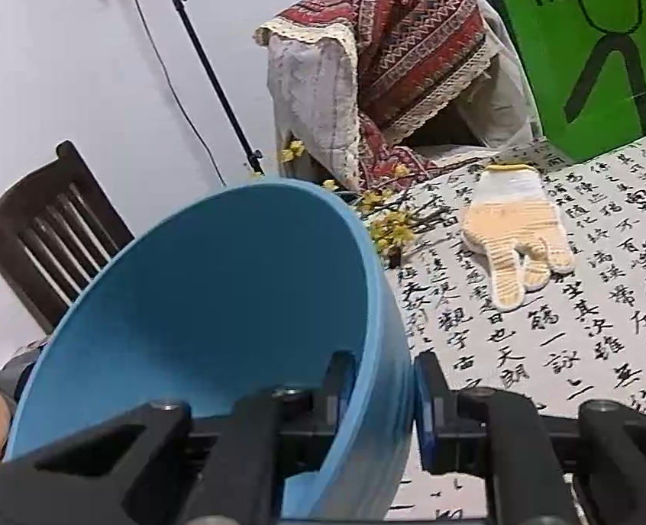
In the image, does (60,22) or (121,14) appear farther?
(121,14)

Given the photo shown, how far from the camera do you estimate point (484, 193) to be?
1.935 ft

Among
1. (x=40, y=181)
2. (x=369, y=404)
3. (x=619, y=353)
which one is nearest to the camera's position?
(x=369, y=404)

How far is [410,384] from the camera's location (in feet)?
0.405

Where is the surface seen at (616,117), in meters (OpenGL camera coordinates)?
(0.335, 0.165, -0.574)

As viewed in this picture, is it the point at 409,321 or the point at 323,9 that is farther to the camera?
the point at 323,9

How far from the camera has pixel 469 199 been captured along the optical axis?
63.9 cm

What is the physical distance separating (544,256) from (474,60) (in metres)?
0.757

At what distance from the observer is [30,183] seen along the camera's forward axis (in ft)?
3.406

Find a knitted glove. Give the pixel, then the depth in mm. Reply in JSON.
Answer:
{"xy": [515, 238], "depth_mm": 496}

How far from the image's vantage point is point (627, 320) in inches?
14.58

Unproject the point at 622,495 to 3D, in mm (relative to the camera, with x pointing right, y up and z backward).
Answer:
(38, -31, -62)

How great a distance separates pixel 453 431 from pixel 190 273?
131 mm

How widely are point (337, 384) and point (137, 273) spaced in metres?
0.115

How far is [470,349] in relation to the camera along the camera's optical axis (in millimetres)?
428

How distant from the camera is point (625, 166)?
54.7cm

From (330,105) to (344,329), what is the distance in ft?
2.940

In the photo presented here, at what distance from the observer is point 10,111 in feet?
3.518
